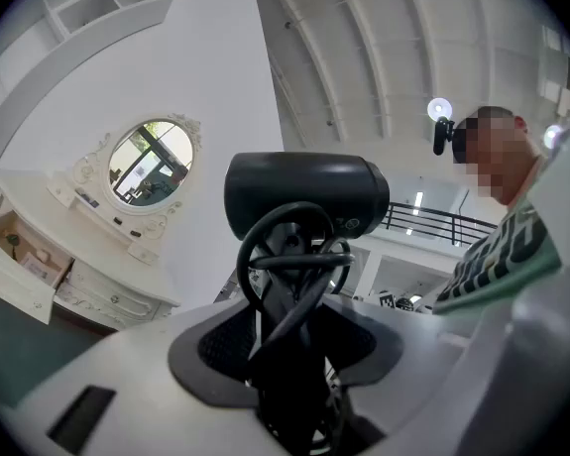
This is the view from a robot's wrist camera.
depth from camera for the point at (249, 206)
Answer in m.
0.101

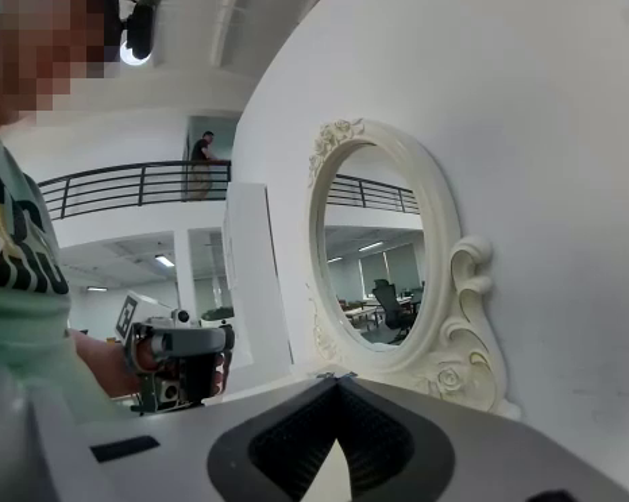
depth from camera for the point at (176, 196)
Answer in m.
3.153

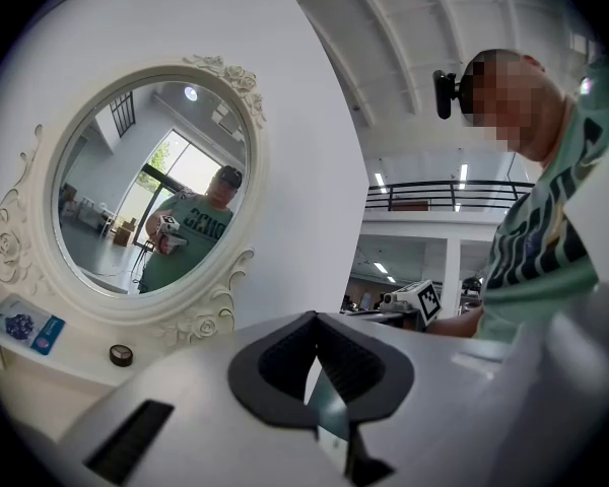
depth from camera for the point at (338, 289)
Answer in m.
0.908

